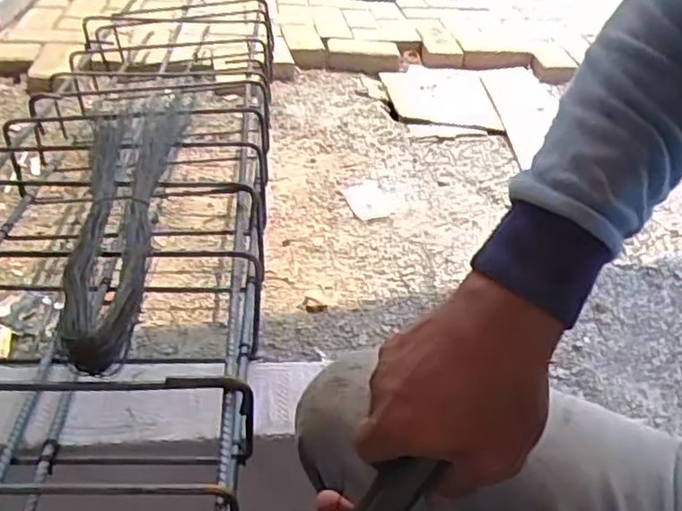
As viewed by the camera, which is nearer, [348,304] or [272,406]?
[272,406]

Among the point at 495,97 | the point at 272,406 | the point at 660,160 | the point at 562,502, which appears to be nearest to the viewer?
the point at 660,160

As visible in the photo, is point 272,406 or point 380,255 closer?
point 272,406

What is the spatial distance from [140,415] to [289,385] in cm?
14.6

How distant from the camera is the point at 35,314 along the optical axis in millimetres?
1039

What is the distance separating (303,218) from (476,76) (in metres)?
0.872

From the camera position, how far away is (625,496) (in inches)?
17.67

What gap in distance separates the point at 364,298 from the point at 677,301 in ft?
1.745

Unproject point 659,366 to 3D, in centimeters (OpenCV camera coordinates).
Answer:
(48.1, 16.8, 101.1)

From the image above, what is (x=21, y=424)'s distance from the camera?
0.623m

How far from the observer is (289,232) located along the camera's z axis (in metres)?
1.251

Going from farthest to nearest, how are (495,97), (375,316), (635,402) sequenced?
(495,97)
(375,316)
(635,402)

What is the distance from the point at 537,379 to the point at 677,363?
0.827 m

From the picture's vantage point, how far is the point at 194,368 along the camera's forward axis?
0.698m

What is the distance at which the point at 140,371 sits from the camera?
694 millimetres

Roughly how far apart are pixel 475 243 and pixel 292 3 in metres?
1.357

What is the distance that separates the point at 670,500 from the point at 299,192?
101.8 centimetres

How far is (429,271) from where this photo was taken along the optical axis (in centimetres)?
117.3

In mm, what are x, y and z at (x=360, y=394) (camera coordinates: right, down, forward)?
(15, 110, 532)

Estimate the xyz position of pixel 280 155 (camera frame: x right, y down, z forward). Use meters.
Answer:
(-0.134, -0.221, 1.477)

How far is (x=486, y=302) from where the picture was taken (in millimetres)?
315

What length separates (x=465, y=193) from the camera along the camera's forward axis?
1396mm
